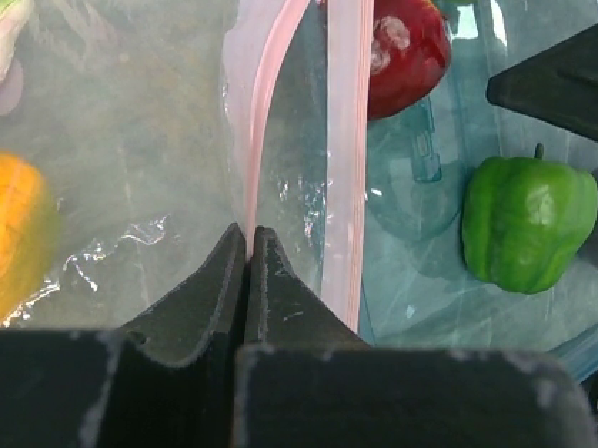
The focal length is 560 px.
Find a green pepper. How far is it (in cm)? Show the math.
Location: (528, 207)
Endpoints: (485, 281), (557, 162)
Span in pixels = sqrt((557 - 485)^2 + (281 - 162)^2) = 139 px
Real span ≈ 9.3 cm
Depth = focal length * real span / span in pixels = 560 * 9.3 / 139 = 37.5 cm
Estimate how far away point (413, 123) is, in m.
0.384
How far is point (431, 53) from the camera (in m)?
0.304
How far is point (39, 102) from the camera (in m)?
0.268
